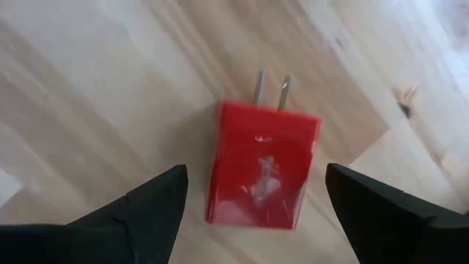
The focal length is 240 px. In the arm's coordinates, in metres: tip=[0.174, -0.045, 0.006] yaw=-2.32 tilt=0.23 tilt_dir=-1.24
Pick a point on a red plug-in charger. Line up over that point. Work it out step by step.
Red plug-in charger: pixel (263, 172)
Where the gripper would land: (262, 172)
Error right in the picture ≈ -0.001 m
Error up in the picture ≈ 0.002 m
Picture right, in the arm's axes = (cos(yaw), sin(yaw)) = (cos(-2.32), sin(-2.32)) = (-0.681, -0.732)
Picture up, in the arm's axes = (-sin(yaw), cos(yaw)) = (0.732, -0.681)
Move = error right × picture right + error up × picture up = -0.001 × (-0.681, -0.732) + 0.002 × (0.732, -0.681) = (0.002, -0.001) m
Goal = tip + move = (0.174, -0.045) + (0.002, -0.001) = (0.176, -0.046) m
Distance to move = √(0.002² + (-0.001)²) = 0.002 m
Lined up before moving (within 0.02 m)? 0.002 < 0.02, so yes
